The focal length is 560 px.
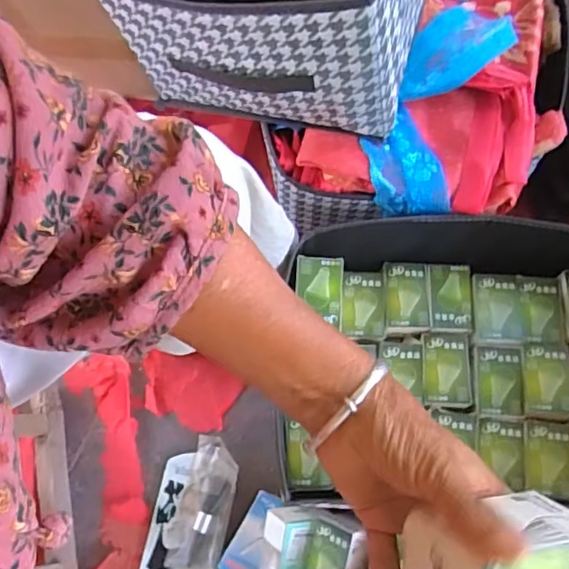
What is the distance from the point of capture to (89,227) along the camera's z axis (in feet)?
0.85

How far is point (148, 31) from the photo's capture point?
539 mm

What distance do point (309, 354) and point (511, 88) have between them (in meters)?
0.50

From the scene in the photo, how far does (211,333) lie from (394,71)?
364 mm

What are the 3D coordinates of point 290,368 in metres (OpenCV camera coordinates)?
(0.003, 0.042, 0.284)

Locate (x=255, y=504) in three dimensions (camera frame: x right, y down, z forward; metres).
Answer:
(-0.035, 0.264, 0.670)

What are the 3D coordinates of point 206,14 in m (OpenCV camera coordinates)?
(-0.066, -0.226, 0.475)

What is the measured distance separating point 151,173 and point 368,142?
1.268ft

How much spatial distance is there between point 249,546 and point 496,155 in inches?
20.41

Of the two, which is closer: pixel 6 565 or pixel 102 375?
pixel 6 565

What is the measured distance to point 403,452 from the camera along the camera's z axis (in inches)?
10.26

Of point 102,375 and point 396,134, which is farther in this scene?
point 102,375

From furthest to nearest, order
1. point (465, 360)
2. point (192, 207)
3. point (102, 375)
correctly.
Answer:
point (102, 375) → point (465, 360) → point (192, 207)

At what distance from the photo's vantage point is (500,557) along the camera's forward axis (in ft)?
0.73

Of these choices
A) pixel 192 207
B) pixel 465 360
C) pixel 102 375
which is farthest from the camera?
pixel 102 375

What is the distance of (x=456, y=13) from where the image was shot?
2.245 ft

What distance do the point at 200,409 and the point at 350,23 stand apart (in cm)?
49.4

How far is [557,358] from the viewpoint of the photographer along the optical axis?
2.132 ft

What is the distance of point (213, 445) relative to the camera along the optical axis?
0.70 meters

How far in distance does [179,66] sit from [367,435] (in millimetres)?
450

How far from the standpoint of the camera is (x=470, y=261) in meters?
0.69

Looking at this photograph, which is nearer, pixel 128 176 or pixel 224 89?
pixel 128 176

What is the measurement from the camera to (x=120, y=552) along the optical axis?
0.67m
